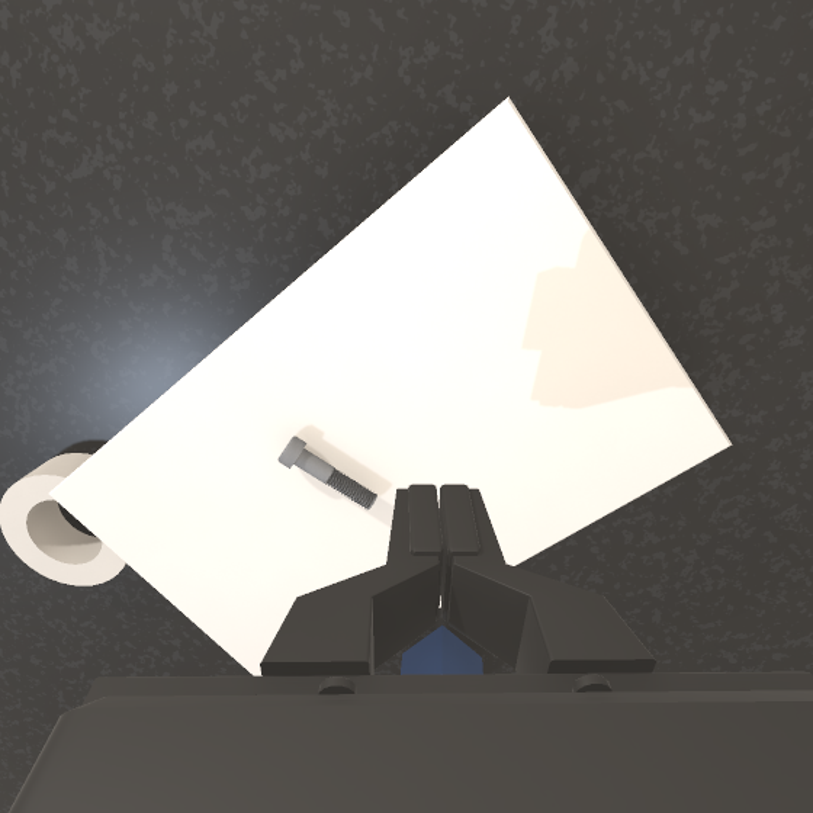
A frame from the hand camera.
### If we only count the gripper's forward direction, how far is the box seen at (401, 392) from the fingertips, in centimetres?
4.9

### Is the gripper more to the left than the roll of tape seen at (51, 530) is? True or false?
False

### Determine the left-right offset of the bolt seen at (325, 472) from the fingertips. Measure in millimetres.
left: 30

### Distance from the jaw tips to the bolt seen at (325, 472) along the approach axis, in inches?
1.6

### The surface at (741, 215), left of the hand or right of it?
right

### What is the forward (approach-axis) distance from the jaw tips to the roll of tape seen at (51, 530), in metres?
0.088

